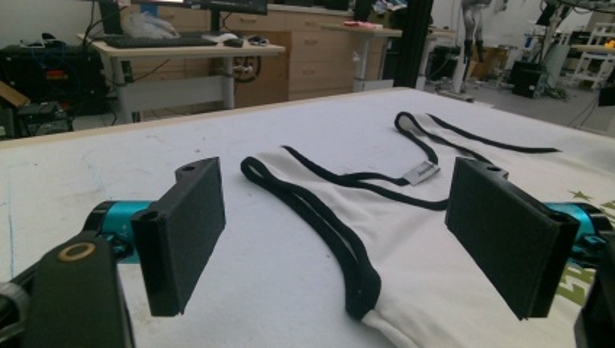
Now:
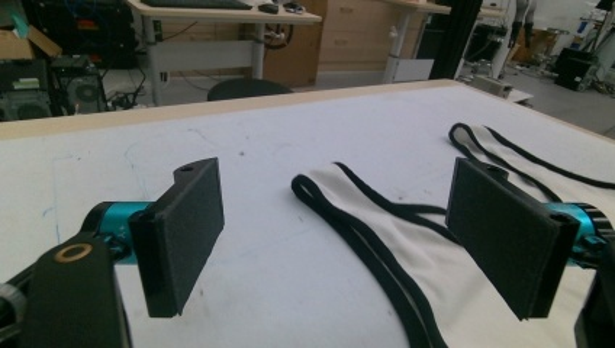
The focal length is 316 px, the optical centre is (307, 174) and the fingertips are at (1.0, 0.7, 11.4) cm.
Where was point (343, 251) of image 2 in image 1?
[286, 214]
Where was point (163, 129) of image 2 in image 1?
[122, 139]
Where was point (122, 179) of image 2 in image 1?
[79, 176]
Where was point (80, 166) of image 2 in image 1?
[36, 169]
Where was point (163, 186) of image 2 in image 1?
[119, 179]
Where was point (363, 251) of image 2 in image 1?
[306, 213]
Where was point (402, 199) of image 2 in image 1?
[346, 173]
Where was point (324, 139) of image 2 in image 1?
[278, 136]
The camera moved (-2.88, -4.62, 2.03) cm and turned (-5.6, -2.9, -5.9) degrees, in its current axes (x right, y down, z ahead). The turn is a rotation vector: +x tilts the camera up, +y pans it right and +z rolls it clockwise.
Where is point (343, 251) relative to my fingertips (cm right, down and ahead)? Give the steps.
Match in image 1: (286, 214)
Lens distortion: small
Without the rotation = (286, 214) rotated by (5.6, 2.9, 5.9) degrees = (300, 181)
Shift in y = 181 - 251 = -70 px
Pixels from centre = 181 - 174 = 7 px
Depth = (focal length * move down - pixels from centre * move ahead) / shift = (316 * (-4.62) - 7 * 2.03) / (-70) = (-1459.92 - 14.21) / (-70) = -1474.13 / (-70) = 21.1 cm
Right of the camera = (x - centre x) * depth / focal length = (343 - 307) * 21.1 / 316 = 2.4 cm
Down from the camera = (y - centre y) * depth / focal length = (251 - 174) * 21.1 / 316 = 5.1 cm
Offset = (right, down, depth) - fingertips = (2.4, 5.1, 21.1) - (1.0, 0.7, 11.4) = (1.4, 4.4, 9.7) cm
Would closing now pinch that exact spot? no
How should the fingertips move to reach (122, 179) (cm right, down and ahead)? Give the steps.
Match in image 1: (79, 176)
Lens distortion: small
Without the rotation = (79, 176) rotated by (5.6, 2.9, 5.9) degrees = (103, 123)
Shift in y = 123 - 179 = -56 px
Pixels from centre = 123 - 174 = -51 px
Depth = (focal length * move down - pixels from centre * move ahead) / shift = (316 * (-4.62) - (-51) * 2.03) / (-56) = (-1459.92 - (-103.53)) / (-56) = -1356.39 / (-56) = 24.2 cm
Right of the camera ≈ -14.3 cm
Down from the camera ≈ 0.4 cm
Offset = (right, down, depth) - fingertips = (-14.3, 0.4, 24.2) - (1.0, 0.7, 11.4) = (-15.3, -0.3, 12.8) cm
Would closing now pinch that exact spot? no
